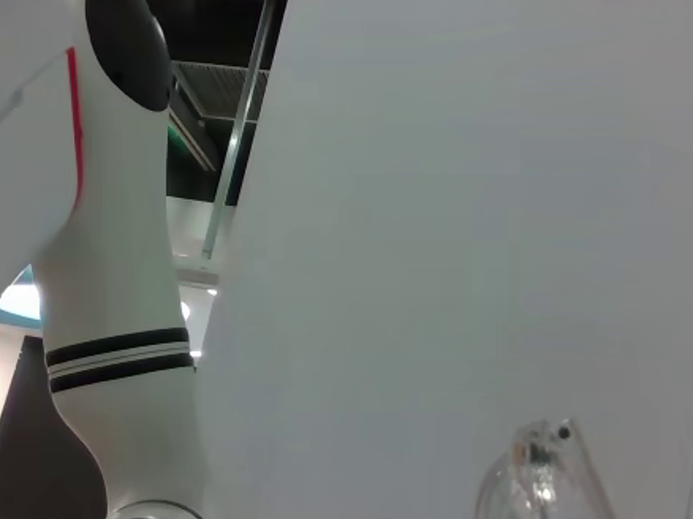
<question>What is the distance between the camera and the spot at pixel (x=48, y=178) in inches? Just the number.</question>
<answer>15.0</answer>
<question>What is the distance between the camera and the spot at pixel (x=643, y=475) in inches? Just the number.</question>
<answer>28.9</answer>
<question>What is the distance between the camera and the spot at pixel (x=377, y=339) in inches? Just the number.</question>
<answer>31.2</answer>
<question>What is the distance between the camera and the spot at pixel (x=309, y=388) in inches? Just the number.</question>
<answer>31.0</answer>
